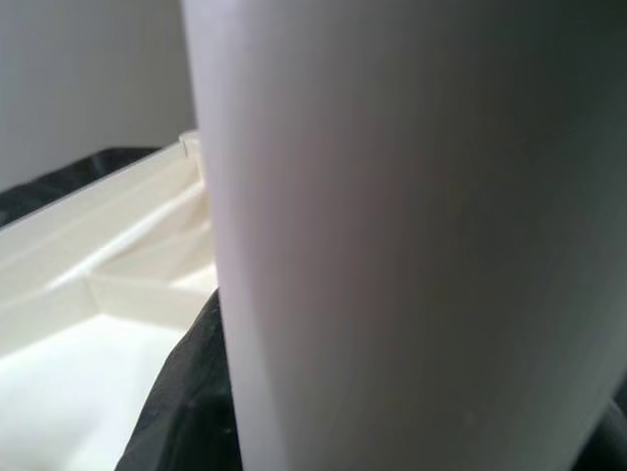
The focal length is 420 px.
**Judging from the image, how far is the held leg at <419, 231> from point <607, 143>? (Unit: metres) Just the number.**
0.021

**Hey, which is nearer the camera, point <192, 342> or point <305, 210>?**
point <305, 210>

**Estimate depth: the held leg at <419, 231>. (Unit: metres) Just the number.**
0.045

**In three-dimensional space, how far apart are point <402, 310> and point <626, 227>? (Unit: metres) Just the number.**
0.027

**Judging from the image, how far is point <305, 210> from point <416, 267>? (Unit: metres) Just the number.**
0.014

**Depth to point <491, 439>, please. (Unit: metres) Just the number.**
0.058

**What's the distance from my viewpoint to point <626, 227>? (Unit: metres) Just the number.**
0.047

